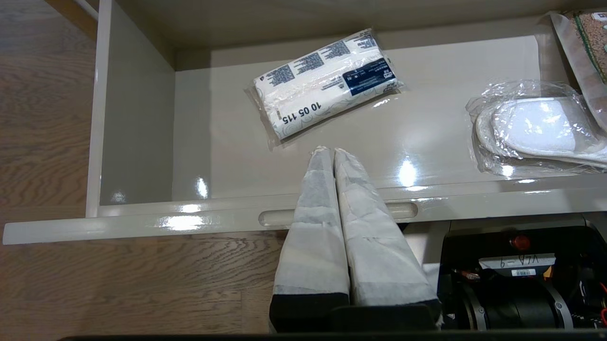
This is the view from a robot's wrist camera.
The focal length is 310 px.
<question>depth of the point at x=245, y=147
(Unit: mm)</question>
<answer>479 mm</answer>
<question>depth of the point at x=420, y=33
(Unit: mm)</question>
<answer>492 mm</answer>
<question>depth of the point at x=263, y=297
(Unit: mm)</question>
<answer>814 mm</answer>
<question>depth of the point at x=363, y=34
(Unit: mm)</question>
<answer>465 mm</answer>
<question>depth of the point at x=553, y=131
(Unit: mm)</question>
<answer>411 mm</answer>
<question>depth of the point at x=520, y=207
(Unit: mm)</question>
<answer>266 mm</answer>
